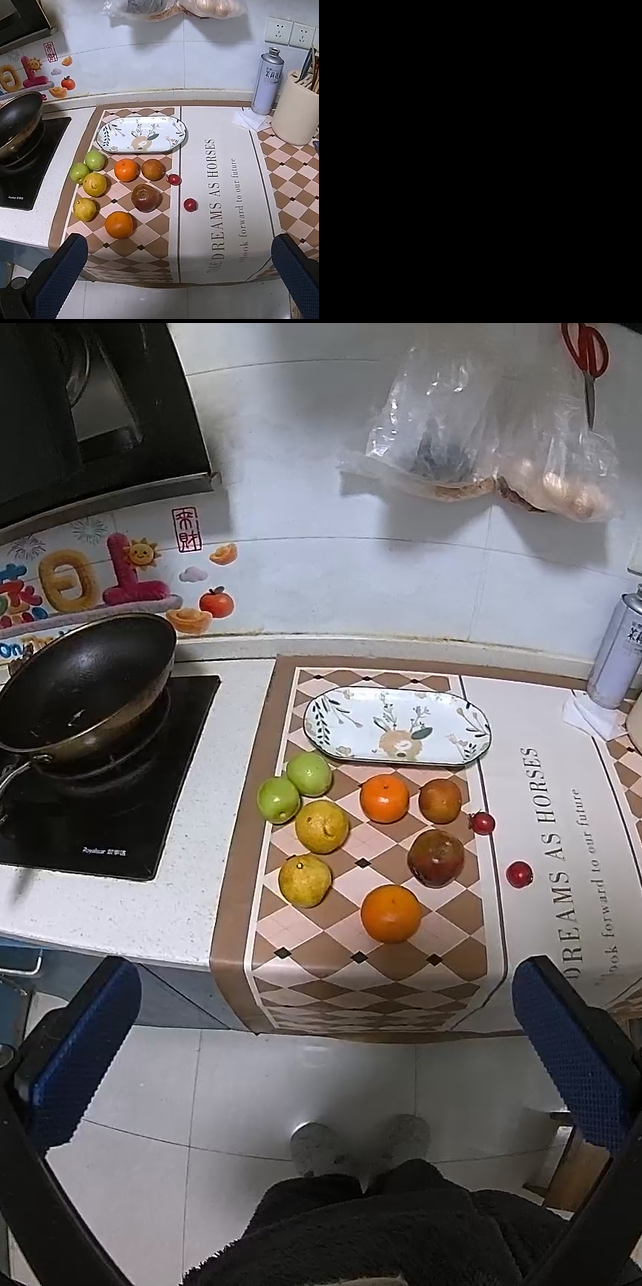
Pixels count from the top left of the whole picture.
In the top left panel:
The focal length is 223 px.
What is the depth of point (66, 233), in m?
0.496
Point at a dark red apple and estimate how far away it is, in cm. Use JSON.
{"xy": [146, 197], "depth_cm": 50.2}
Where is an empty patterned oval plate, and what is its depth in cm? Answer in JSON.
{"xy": [142, 134], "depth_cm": 68.6}
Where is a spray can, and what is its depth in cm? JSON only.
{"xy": [267, 82], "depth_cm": 63.5}
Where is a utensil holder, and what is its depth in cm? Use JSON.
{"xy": [301, 116], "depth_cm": 56.6}
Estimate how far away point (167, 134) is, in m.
0.683
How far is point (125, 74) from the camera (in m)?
0.721
